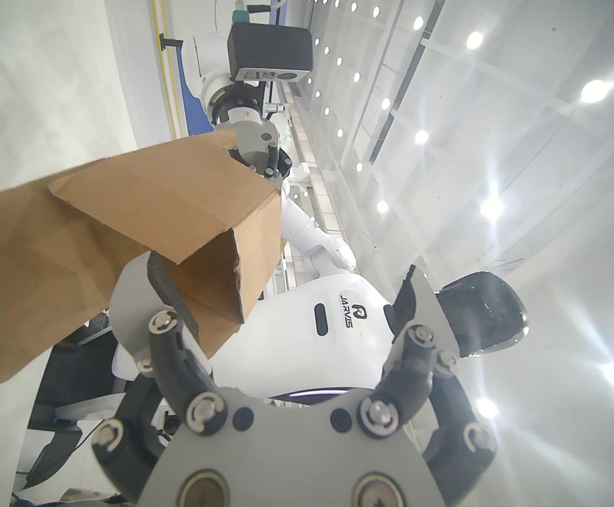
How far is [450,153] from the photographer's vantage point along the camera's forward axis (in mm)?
3977

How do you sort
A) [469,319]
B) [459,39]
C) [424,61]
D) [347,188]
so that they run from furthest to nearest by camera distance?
[347,188]
[424,61]
[459,39]
[469,319]

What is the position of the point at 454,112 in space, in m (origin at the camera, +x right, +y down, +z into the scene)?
(2.790, -2.515, 3.771)

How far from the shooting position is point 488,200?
357.0 centimetres

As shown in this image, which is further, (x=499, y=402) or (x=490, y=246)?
(x=490, y=246)

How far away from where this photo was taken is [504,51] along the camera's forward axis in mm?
2920

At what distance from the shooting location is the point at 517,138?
306.0 centimetres

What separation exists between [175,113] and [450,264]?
4965mm

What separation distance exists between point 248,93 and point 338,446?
324 mm

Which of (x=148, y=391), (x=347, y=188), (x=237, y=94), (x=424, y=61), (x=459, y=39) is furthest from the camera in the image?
(x=347, y=188)

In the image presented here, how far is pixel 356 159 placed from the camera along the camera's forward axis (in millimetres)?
5919

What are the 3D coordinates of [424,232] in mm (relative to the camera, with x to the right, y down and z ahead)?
(2634, -516, 4546)

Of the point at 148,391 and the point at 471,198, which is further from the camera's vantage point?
the point at 471,198

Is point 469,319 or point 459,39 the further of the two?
point 459,39

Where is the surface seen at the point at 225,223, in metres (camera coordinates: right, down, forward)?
(-0.039, -0.020, 0.132)

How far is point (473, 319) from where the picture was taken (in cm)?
46.0

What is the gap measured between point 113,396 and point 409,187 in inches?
213.72

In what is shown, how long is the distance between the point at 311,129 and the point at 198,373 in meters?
8.041

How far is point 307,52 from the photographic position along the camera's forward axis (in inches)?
7.20

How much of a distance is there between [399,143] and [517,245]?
293.2 cm

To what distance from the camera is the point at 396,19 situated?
4172 millimetres

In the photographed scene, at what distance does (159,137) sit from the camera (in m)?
2.316

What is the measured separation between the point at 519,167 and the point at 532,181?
10.77 inches
